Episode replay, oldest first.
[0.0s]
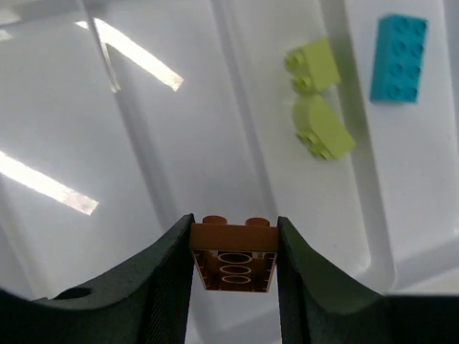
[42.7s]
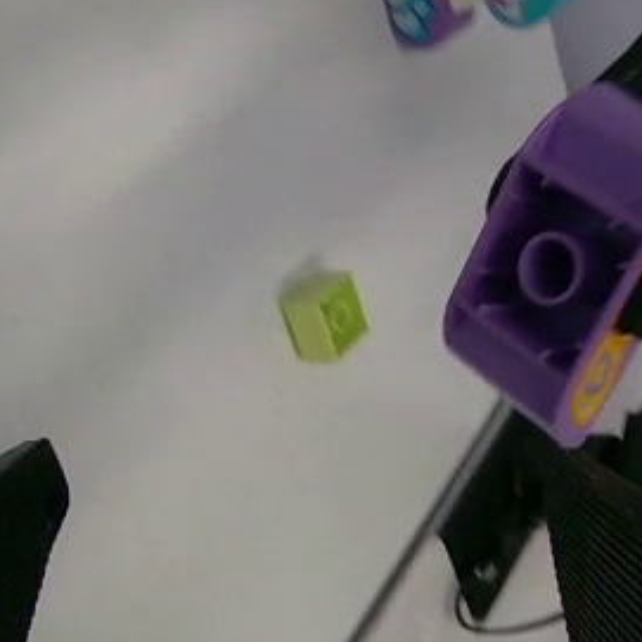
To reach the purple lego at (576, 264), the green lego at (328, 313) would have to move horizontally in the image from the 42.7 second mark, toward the right.
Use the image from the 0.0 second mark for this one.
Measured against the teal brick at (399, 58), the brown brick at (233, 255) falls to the left in the image.
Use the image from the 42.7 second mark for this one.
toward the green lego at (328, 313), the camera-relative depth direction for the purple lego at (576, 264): farther
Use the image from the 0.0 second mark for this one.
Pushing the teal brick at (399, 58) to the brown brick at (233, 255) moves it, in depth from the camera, closer
